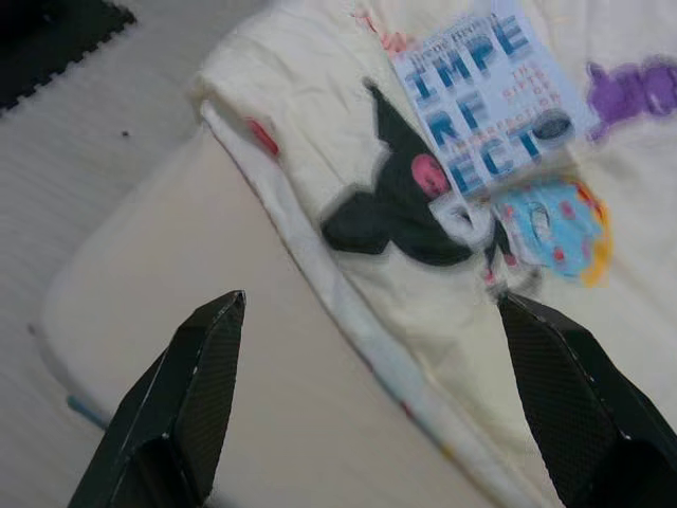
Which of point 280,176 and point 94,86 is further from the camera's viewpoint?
point 94,86

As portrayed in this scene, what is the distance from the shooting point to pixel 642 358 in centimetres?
32.6

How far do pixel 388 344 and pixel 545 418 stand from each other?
26.7 centimetres

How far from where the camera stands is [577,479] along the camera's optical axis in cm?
7.5

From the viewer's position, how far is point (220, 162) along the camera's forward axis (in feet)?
1.519

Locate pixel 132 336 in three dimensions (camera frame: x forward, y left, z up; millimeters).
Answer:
(382, 183, -74)

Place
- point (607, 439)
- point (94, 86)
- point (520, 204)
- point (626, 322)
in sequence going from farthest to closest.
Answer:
point (94, 86), point (520, 204), point (626, 322), point (607, 439)

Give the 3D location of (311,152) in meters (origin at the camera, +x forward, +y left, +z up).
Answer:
(0.395, 0.025, 0.091)

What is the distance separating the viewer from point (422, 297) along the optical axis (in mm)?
347

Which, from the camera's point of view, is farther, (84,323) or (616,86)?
(616,86)

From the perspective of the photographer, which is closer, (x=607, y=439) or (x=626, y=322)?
(x=607, y=439)

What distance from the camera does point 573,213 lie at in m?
0.398

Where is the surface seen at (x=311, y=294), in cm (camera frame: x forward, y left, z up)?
(39.7, 2.5, -3.9)

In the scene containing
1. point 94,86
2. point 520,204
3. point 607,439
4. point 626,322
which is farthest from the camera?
point 94,86

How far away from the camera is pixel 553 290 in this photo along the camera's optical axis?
0.353 meters

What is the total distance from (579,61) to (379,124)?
25.2 centimetres

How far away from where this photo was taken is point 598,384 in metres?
0.073

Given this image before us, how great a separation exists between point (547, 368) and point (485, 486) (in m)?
0.279

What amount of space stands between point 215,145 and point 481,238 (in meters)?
0.298

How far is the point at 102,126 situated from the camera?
999mm

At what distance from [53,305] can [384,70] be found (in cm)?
39.8

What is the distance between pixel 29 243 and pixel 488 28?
0.894 m

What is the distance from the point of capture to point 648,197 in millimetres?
402
